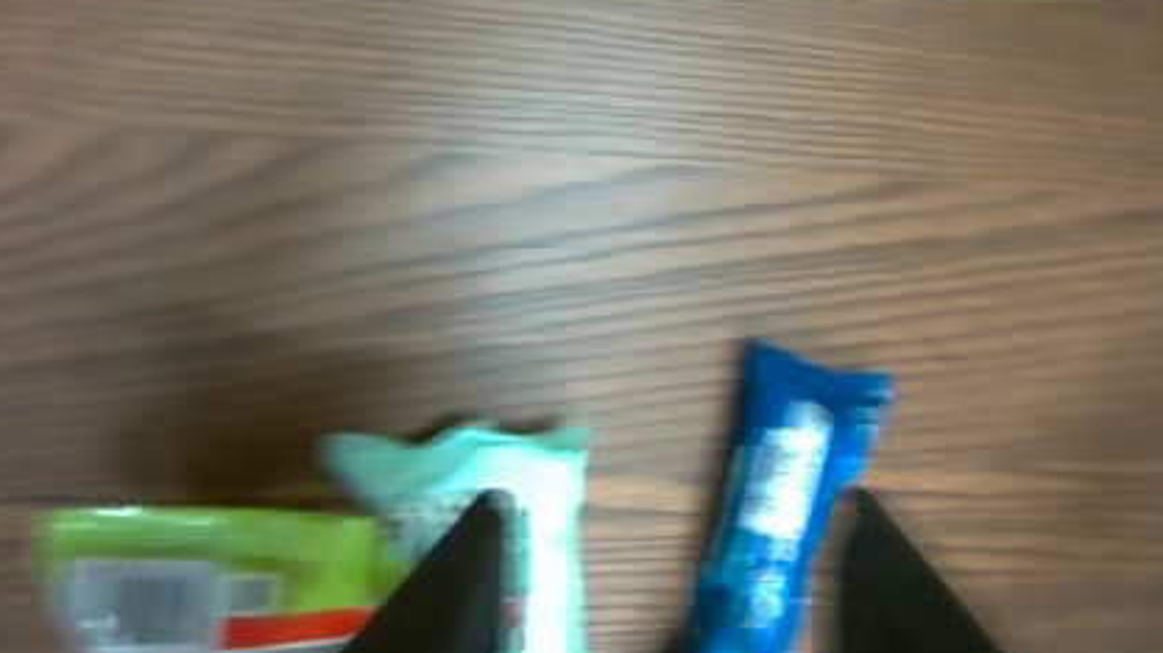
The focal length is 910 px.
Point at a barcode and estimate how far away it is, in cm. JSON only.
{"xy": [143, 601], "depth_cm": 23.5}
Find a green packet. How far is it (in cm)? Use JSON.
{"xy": [213, 601], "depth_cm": 24.3}
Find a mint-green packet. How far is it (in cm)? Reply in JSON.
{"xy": [416, 481], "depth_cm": 29.1}
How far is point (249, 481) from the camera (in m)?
0.309
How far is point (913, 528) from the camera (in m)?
0.377
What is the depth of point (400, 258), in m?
0.323
